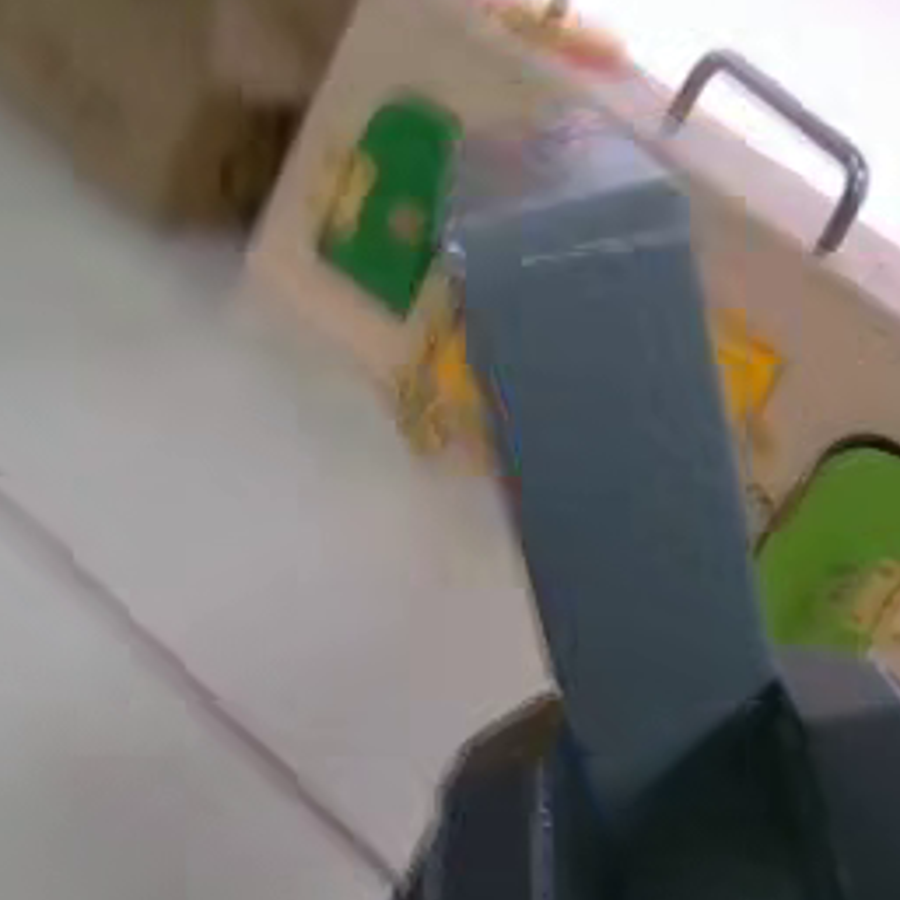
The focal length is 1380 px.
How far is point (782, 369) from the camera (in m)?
0.427
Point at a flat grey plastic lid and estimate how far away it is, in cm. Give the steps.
Position in the image: (614, 471)
Opposite edges: (543, 630), (756, 589)
Size in the image = sqrt((756 - 543)^2 + (630 - 589)^2) = 217 px
Actual size ≈ 1.4 cm
Distance from the camera = focal length * actual size / size in the image = 1380 * 1.4 / 217 = 8.9 cm
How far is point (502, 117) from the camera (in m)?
0.444
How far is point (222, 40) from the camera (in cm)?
48.2
